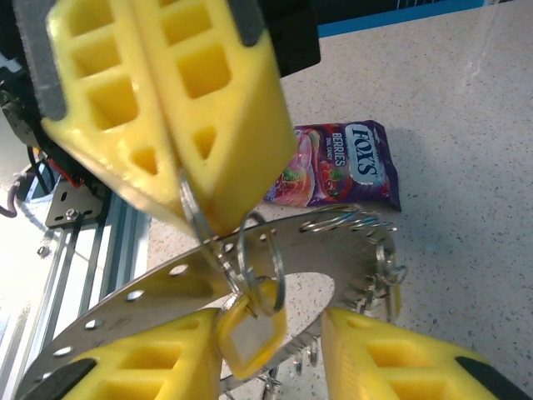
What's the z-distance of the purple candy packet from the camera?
13.9 inches

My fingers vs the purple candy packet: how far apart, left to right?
right 3.0 inches

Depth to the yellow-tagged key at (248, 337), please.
3.4 inches

